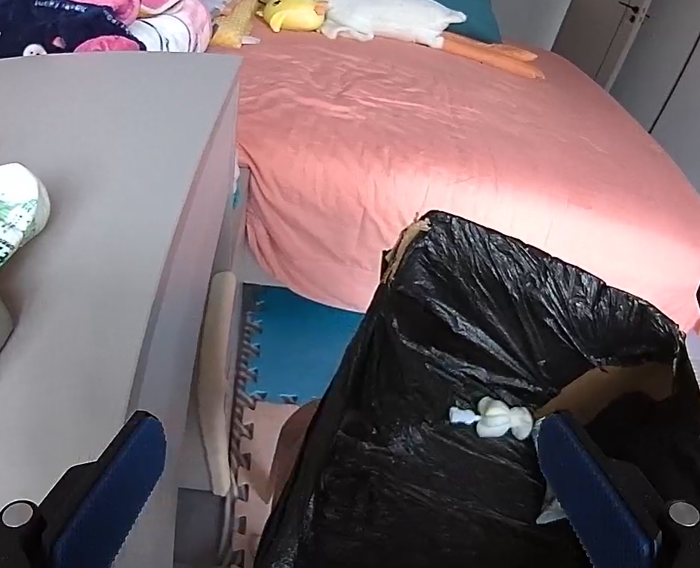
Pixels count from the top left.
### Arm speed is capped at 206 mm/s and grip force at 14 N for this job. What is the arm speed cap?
206 mm/s

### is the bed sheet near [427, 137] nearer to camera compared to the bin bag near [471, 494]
No

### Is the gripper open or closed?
It is wide open.

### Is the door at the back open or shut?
The door at the back looks shut.

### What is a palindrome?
A palindrome is a word or phrase that reads the same forwards and backwards.

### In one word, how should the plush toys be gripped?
Gently

